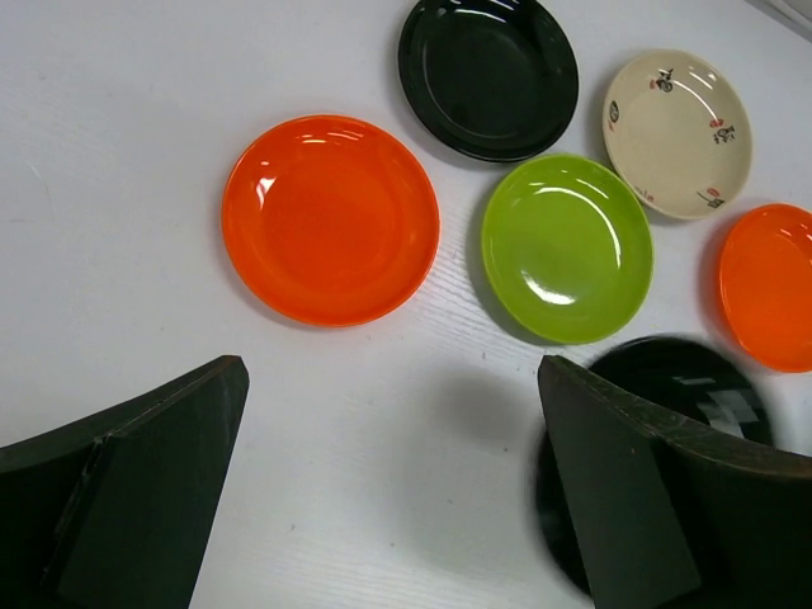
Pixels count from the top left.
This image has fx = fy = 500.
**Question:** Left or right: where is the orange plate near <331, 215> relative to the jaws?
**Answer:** The orange plate near <331, 215>? left.

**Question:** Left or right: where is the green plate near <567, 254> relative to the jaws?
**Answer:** The green plate near <567, 254>? right.

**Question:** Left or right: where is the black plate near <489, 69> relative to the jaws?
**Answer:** The black plate near <489, 69>? right.

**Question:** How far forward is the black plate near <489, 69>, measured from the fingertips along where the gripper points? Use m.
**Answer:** Around 0.316 m to go.

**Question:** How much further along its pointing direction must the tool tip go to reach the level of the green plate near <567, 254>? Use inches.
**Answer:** I'd say 8.1 in.

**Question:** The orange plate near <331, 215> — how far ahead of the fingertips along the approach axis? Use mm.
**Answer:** It's 196 mm.

